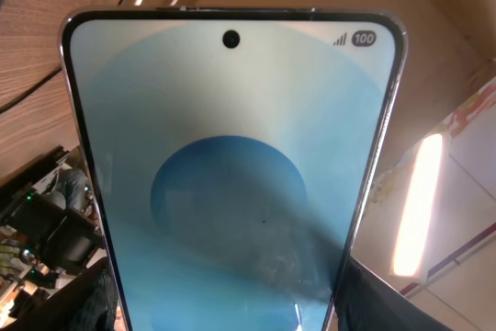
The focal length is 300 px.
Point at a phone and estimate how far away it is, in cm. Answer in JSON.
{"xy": [231, 99], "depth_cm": 6.6}
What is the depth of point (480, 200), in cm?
226.5
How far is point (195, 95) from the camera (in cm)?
6.5
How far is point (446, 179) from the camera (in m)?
2.38
